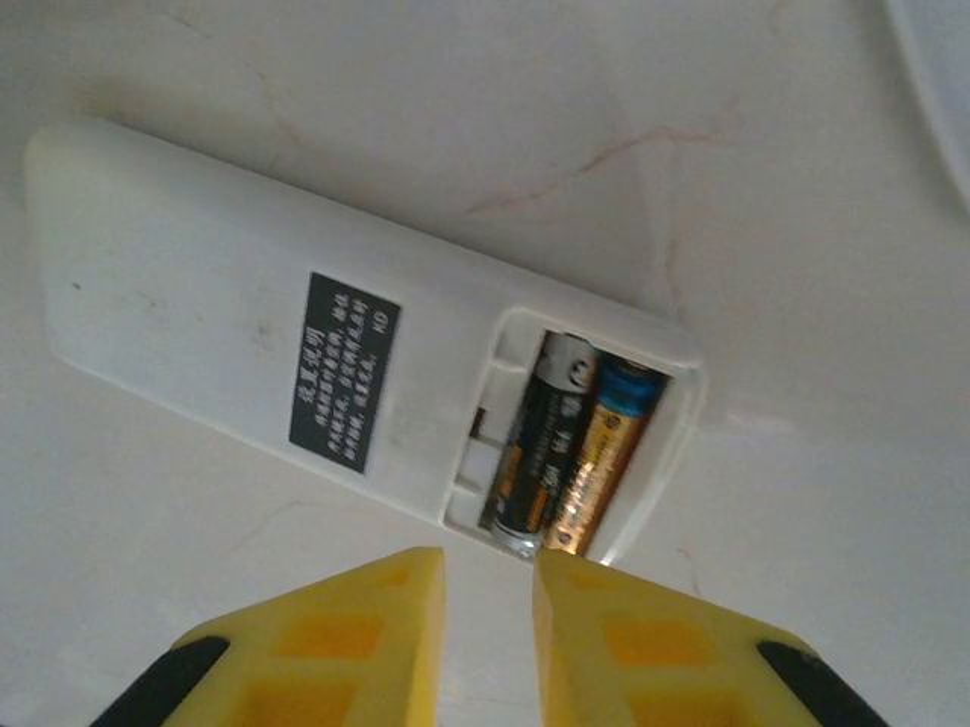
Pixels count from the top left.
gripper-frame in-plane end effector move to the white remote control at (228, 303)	left: 4.9 cm, then up: 3.3 cm
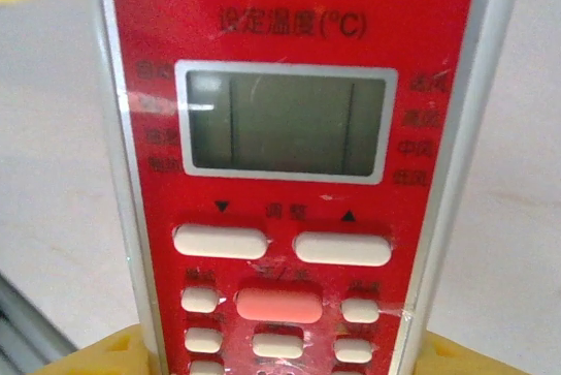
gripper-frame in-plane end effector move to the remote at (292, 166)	right: 0.1 cm, then up: 5.2 cm
